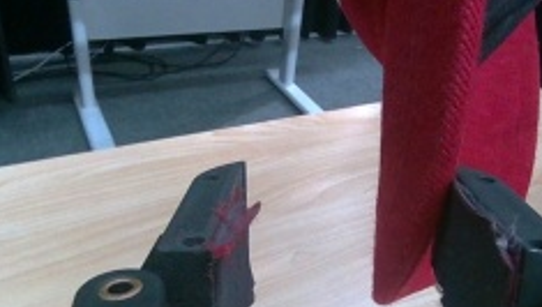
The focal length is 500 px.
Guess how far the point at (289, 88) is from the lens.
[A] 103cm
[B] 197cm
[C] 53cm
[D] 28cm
B
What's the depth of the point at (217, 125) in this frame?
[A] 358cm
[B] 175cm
B
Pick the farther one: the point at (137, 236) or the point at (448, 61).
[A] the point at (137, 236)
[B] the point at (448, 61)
A
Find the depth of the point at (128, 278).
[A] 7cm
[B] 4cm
A
